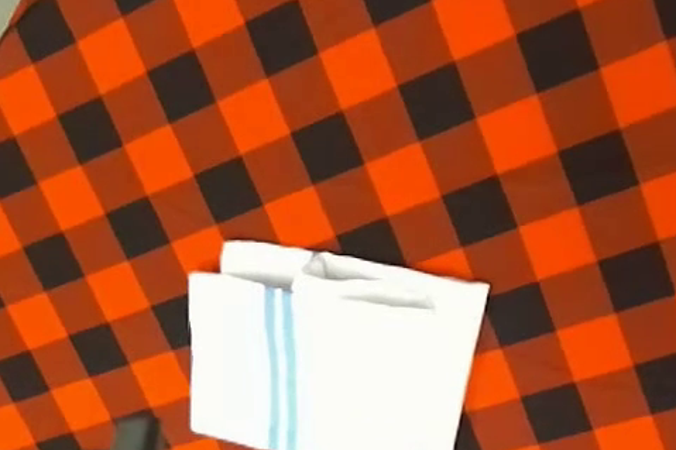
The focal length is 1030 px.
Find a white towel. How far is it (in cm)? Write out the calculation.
Pixel: (330, 336)
Edge pixels: (191, 336), (464, 391)
Size in the image = √((464 − 191)² + (391 − 336)²) = 278 px
Real size ≈ 20.8 cm
Depth = focal length × real size ÷ size in the image = 1030 × 20.8 ÷ 278 = 77.1 cm
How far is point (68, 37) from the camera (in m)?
0.742
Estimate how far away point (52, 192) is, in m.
0.797
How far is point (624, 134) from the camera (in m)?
0.658
